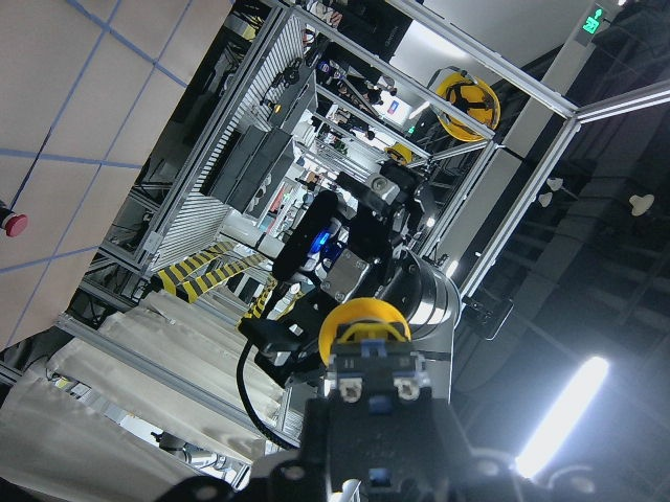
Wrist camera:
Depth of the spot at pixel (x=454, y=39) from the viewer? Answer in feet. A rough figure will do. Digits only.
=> 4
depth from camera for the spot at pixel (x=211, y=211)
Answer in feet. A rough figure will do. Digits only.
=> 8
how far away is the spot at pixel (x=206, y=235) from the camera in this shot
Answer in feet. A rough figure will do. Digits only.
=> 9
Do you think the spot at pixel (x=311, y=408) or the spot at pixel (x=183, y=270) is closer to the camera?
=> spot at pixel (x=311, y=408)
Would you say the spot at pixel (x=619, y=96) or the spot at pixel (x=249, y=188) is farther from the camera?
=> spot at pixel (x=249, y=188)
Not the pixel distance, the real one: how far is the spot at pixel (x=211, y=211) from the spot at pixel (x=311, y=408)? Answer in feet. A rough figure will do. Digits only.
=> 8
